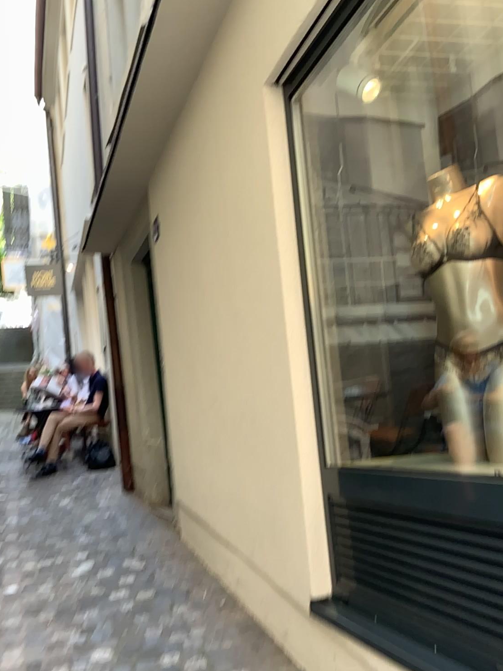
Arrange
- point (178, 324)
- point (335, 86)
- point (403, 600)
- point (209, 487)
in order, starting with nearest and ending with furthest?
point (403, 600) → point (335, 86) → point (209, 487) → point (178, 324)

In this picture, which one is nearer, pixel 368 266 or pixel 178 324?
pixel 368 266

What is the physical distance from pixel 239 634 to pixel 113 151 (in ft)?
9.40

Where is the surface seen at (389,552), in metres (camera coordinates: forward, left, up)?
(2.14, -0.41, -0.64)

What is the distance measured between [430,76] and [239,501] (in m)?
1.96

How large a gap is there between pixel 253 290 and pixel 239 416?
0.62 metres

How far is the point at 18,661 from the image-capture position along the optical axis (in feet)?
9.80

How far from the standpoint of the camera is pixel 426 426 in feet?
9.37

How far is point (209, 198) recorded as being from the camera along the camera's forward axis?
11.6 feet

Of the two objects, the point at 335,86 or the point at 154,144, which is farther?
the point at 154,144

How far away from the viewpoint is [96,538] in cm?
487

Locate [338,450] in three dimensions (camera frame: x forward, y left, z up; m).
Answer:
(2.63, -0.31, -0.42)

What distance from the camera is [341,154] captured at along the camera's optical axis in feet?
9.42

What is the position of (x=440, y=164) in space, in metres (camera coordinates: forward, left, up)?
(2.92, -0.74, 0.67)

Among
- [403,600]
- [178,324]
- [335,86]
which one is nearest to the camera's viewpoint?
[403,600]

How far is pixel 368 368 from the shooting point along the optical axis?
2776 millimetres

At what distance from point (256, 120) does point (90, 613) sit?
2.44m

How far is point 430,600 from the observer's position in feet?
6.35

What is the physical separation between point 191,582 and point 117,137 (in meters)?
2.59

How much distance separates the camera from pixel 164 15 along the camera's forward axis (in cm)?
309

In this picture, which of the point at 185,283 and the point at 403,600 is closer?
the point at 403,600

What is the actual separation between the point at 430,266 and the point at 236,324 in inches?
43.6

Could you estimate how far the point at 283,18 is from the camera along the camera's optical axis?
2.46 meters
